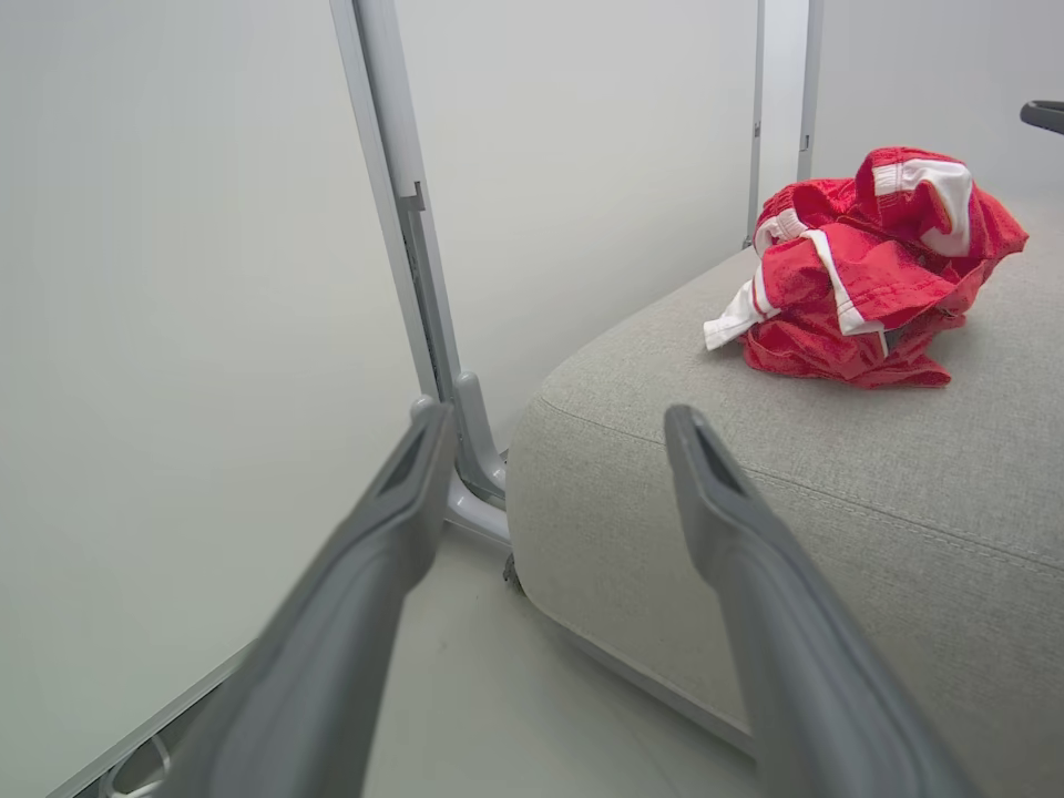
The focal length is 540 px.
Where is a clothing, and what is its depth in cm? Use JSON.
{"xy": [860, 276], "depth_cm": 33.4}
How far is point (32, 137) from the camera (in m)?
0.367
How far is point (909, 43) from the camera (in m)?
1.003
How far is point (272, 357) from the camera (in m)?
0.544
